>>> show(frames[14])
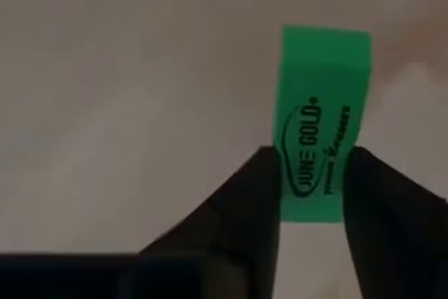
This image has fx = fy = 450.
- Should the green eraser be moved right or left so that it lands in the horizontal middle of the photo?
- Left.
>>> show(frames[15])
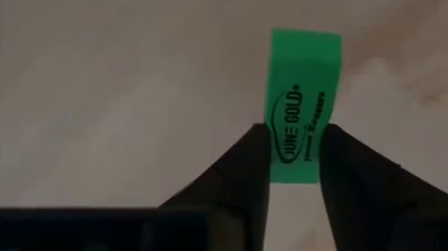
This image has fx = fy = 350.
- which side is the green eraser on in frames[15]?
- Right.
